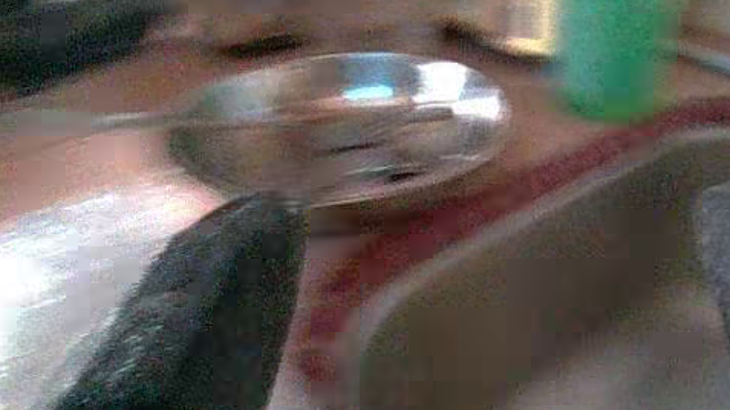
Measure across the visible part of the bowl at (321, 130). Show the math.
Real size ~ 15.5 cm
Edges: (168, 150), (508, 107)
Size in the image = sqrt((508 - 168)**2 + (150 - 107)**2) = 343 px
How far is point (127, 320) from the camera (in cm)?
6.4
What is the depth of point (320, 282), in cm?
23.6
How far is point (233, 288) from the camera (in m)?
0.073
